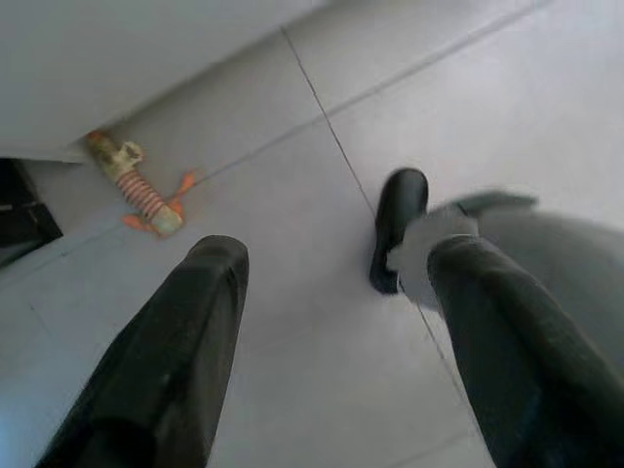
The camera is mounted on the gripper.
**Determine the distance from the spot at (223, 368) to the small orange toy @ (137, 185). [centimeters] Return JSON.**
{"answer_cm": 57.0}

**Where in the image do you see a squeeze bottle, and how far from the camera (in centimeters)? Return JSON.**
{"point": null, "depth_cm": null}

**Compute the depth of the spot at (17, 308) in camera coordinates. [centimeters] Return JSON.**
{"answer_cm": 63.9}

